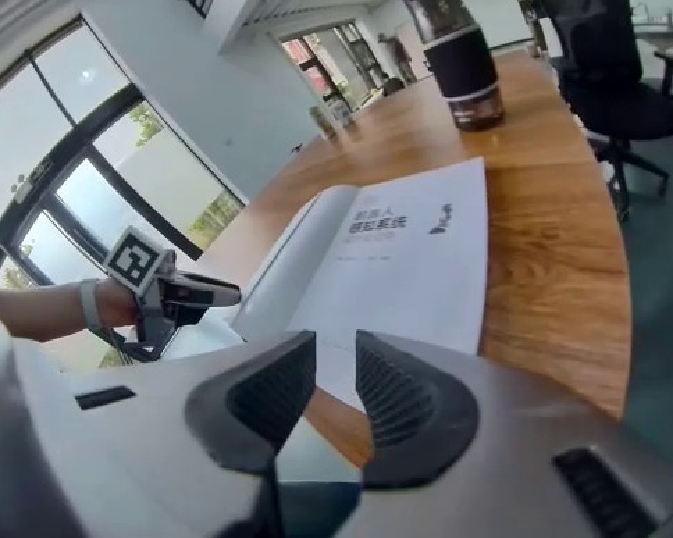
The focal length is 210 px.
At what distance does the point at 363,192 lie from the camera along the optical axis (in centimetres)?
30.8

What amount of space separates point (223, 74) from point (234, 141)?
105.9 centimetres

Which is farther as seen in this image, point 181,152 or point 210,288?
point 181,152

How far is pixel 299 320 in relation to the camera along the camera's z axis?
0.23 meters

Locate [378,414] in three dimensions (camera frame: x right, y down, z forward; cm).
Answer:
(2.0, 7.1, 9.3)

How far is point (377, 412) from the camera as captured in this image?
0.309 feet

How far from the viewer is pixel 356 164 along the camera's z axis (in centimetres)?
41.4

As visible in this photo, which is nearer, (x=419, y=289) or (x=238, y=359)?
(x=238, y=359)

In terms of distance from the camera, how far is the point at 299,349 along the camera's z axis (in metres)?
0.10

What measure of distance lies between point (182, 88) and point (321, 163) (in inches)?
116.16

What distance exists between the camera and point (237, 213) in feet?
9.53

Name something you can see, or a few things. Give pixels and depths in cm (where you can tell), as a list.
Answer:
- black office chair (613, 66)
- title page (398, 252): 20.0 cm

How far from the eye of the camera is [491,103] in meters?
0.20

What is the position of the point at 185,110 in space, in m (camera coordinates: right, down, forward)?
(-1.940, -1.926, 1.812)

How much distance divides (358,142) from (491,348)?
0.56 metres

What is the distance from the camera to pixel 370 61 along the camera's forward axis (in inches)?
163.82

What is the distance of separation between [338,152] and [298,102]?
11.099 ft

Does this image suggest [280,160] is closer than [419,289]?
No
